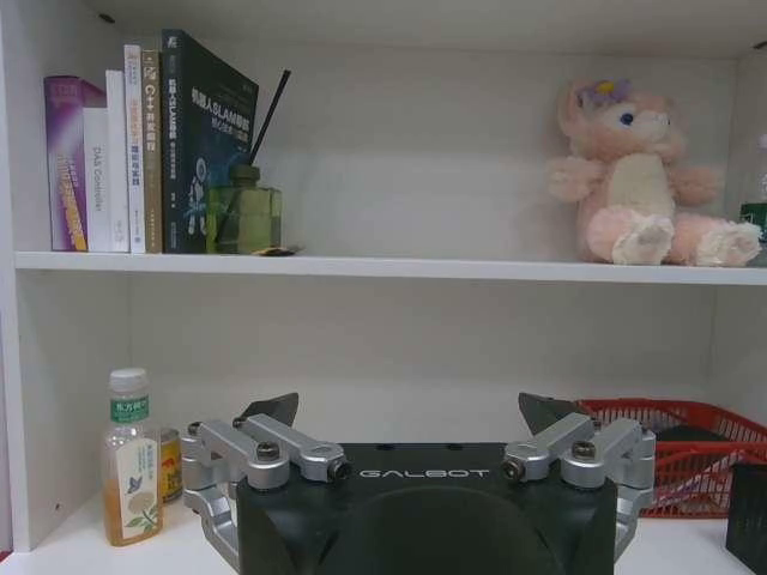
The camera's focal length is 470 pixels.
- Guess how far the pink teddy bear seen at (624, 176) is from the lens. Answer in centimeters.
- Its depth is about 64.2cm.
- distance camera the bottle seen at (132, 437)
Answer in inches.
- Looks like 21.6in.
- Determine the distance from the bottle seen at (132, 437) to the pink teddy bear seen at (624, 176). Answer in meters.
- It's about 0.711m.
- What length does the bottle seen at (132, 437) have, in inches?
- Best guess, 8.1in.
